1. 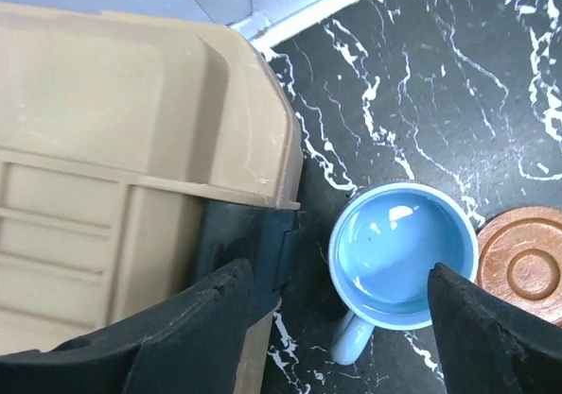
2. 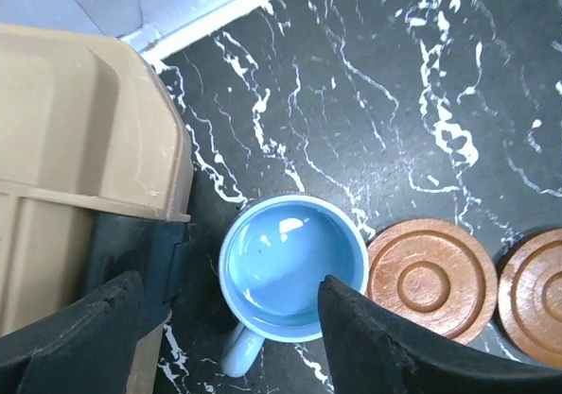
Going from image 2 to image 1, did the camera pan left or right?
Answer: Left.
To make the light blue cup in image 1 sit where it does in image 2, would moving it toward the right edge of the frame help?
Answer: No.
